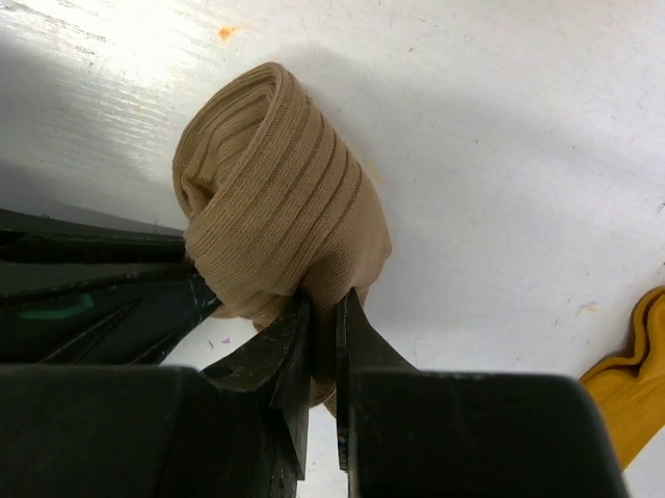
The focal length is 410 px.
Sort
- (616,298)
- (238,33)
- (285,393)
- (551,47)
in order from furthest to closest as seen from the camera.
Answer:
1. (616,298)
2. (551,47)
3. (238,33)
4. (285,393)

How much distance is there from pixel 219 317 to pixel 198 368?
38 mm

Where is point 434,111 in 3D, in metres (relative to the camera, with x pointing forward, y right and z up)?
(0.160, 0.037, 0.053)

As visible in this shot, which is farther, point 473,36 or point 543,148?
point 543,148

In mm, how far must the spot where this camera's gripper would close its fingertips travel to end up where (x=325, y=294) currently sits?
23

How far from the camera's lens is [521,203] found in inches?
7.20

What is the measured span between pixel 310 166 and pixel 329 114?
4.3 cm

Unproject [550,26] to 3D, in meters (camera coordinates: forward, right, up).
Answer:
(0.157, 0.081, 0.086)

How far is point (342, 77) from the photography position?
148mm

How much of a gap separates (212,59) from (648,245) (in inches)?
8.79

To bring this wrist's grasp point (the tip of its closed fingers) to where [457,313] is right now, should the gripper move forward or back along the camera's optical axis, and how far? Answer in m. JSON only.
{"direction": "forward", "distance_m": 0.048}

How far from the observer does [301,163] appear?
4.61 inches

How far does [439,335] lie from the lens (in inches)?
7.87

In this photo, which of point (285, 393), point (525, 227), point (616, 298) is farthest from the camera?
point (616, 298)

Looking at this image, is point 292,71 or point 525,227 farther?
point 525,227

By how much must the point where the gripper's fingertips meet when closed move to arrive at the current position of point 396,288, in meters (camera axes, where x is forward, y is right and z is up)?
(0.036, 0.030, -0.001)

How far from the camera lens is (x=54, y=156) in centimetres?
13.8

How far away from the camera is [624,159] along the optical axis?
0.186m

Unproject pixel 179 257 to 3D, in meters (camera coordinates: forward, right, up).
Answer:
(0.150, -0.059, -0.004)

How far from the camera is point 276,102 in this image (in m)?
0.116

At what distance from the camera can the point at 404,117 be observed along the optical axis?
0.158 meters

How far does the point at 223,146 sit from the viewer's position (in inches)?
5.19

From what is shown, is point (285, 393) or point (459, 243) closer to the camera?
point (285, 393)

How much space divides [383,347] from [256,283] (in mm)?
52

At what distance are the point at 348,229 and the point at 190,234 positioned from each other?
48 mm

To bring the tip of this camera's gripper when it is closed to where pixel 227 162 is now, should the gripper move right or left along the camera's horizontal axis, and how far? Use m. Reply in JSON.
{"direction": "left", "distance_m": 0.031}

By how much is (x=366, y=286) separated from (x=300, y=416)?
0.247ft
